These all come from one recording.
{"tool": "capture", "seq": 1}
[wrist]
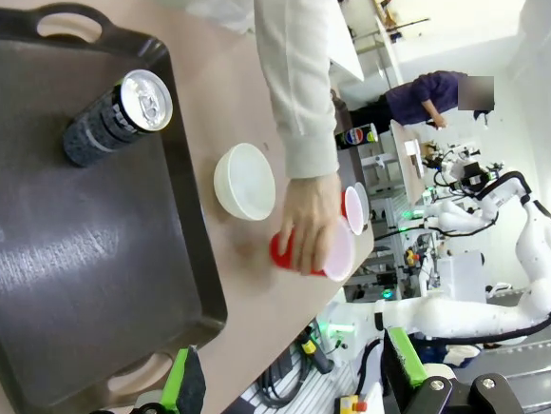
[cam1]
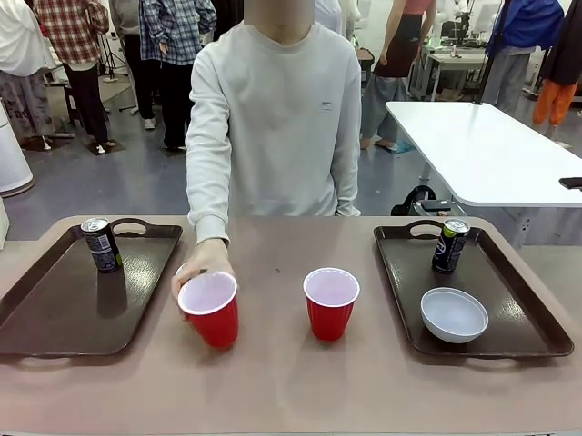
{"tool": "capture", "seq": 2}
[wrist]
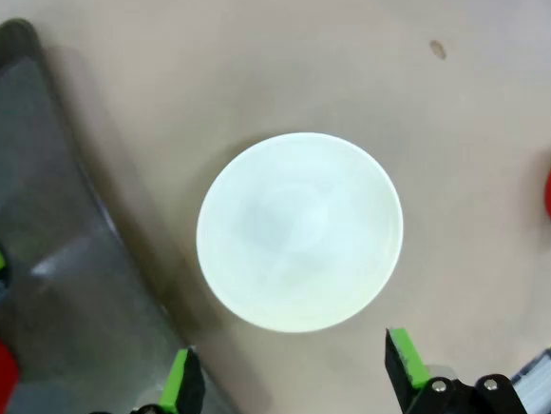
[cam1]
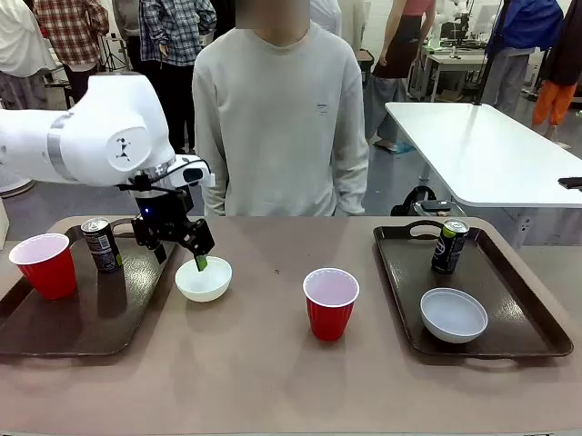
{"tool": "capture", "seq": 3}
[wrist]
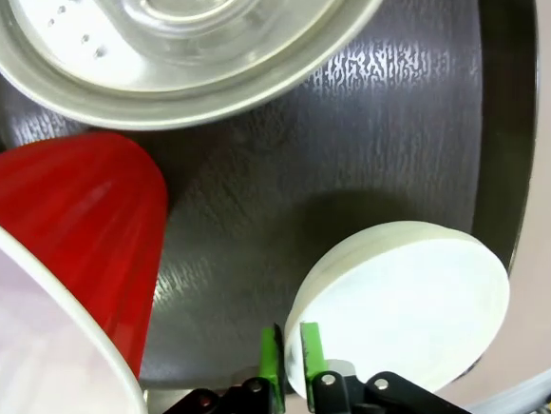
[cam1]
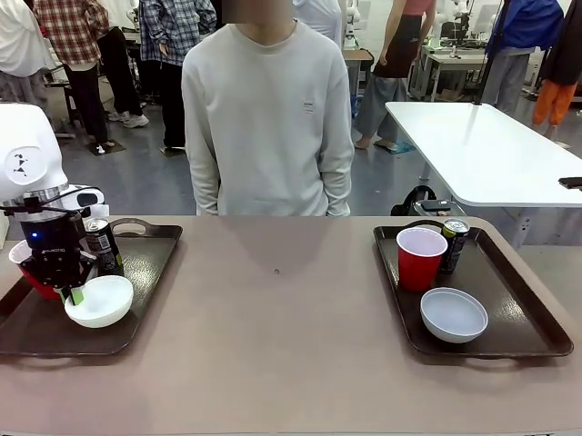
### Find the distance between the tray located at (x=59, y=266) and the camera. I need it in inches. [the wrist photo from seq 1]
10.5in

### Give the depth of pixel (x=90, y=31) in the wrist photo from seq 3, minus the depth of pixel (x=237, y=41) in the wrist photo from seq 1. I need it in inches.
-19.2in

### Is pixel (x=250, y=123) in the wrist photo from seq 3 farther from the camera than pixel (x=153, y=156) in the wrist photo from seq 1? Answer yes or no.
No

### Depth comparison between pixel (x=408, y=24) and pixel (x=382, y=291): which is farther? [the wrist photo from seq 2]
Pixel (x=382, y=291)

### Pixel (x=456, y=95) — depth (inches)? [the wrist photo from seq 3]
5.7in

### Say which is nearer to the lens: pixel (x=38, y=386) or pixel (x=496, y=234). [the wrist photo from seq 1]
Pixel (x=38, y=386)

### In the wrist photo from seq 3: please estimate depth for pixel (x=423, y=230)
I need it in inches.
4.5in

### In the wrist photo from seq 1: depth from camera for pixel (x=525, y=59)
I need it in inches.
122.0in

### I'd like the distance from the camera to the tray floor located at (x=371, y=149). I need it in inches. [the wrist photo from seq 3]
6.0in

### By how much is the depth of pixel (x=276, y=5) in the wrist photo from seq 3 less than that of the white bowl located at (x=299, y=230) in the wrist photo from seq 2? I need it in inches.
2.5in

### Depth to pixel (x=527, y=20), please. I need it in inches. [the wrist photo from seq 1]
109.7in

